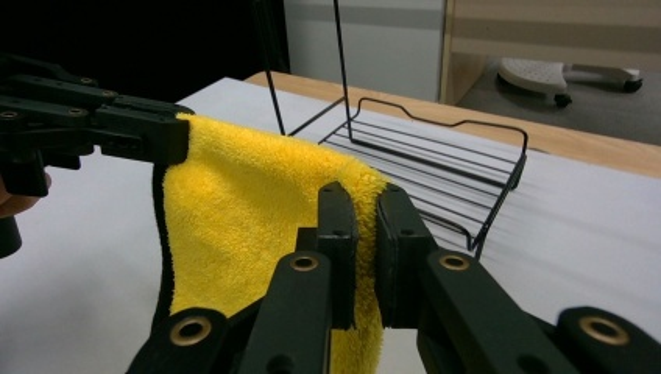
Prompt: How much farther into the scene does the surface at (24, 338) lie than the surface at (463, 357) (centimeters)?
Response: 22.1 centimeters.

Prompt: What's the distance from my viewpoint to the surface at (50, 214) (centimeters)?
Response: 39.9 centimeters.

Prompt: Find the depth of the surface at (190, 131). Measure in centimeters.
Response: 17.0 centimeters.

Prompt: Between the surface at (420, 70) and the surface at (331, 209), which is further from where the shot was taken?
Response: The surface at (420, 70).

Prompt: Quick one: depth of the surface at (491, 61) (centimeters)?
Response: 201.7 centimeters.

